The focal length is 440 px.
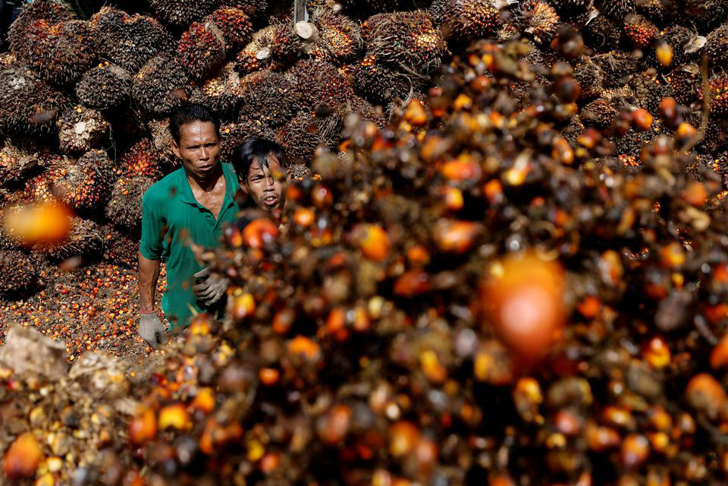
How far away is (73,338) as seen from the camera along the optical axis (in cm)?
409

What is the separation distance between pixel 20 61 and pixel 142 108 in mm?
1213

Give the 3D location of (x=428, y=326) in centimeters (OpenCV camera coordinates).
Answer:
(11, 14, 73)

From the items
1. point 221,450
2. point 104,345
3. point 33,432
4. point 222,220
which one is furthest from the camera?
point 104,345

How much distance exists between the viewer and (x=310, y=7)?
430cm

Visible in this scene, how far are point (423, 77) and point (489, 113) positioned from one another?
293 centimetres

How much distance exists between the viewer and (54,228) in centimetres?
435

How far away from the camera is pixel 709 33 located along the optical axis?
13.5ft

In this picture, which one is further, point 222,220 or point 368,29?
point 368,29

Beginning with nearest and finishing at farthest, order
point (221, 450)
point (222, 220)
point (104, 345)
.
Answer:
point (221, 450), point (222, 220), point (104, 345)

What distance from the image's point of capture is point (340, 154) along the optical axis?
12.4 ft

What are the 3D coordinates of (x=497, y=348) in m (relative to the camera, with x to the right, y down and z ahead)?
(0.21, 0.16, 0.69)

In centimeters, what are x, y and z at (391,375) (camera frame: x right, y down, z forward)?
(5, 22, 74)

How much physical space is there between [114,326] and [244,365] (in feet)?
13.1

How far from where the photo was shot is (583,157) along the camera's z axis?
40.5 inches

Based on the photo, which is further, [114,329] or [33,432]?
[114,329]

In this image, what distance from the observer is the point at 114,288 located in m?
4.56

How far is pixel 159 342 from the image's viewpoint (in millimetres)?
2633

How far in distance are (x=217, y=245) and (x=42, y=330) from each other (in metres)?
2.83

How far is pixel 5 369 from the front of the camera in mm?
1033

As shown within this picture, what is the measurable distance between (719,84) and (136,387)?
5.05m

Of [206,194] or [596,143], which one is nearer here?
[596,143]

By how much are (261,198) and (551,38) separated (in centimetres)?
337
